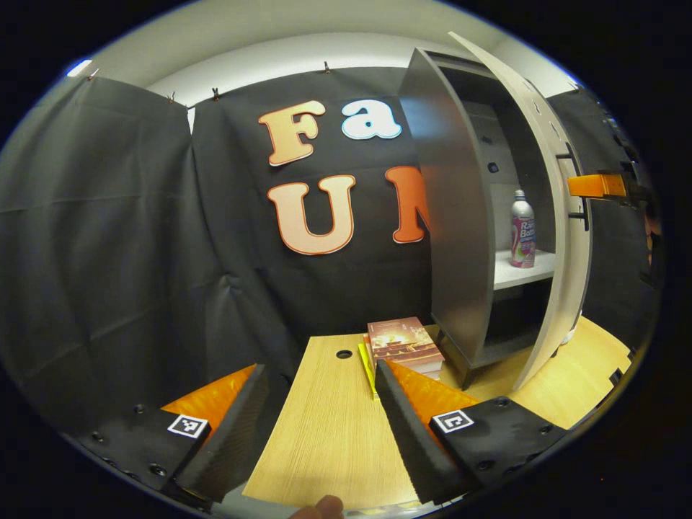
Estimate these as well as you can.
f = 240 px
Compute the depth of the point at [340, 174] in camera coordinates. No need to be exact. Answer: 785 mm.
For this image, determine the depth of the point at [299, 117]. No need to be exact. Answer: 758 mm.
the depth at the point at [298, 302]? No need to be exact. Answer: 899 mm.
Report the point-to-point distance between the point at [299, 117] and the point at [239, 113]. No need to be exact. Answer: 279 mm.
Say the depth of the point at [219, 277]. No need to be exact. Answer: 754 mm.
If I'm looking through this camera, how far away is the point at [239, 113]? No need to be exact. Answer: 739 mm.
Guess how far the point at [259, 213] is from the lens. No need to be exact. Answer: 839 mm.
